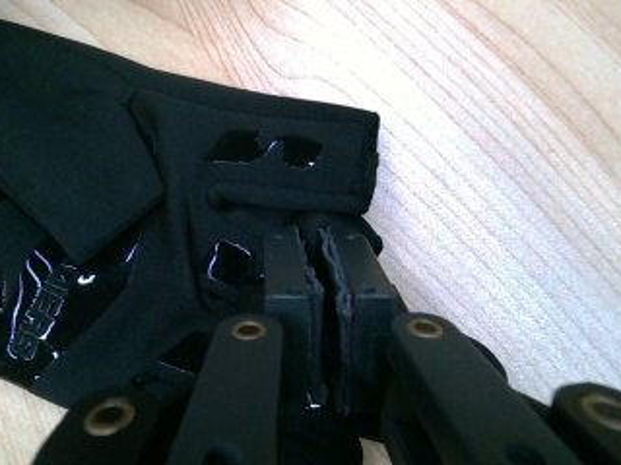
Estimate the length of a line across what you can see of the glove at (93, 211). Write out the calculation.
Physical size ≈ 9.2 cm
Edge pixels: (47, 399), (130, 62)
Size in the image = sqrt((130 - 47)^2 + (399 - 62)^2) = 347 px
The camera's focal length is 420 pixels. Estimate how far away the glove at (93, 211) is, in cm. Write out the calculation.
Depth = focal length * physical size / size in the image = 420 * 9.2 / 347 = 11.1 cm
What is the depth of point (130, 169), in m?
0.104
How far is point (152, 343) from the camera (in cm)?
9.5
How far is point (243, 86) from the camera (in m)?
0.133
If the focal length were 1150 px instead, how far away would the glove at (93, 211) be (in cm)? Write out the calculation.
Depth = focal length * physical size / size in the image = 1150 * 9.2 / 347 = 30.5 cm
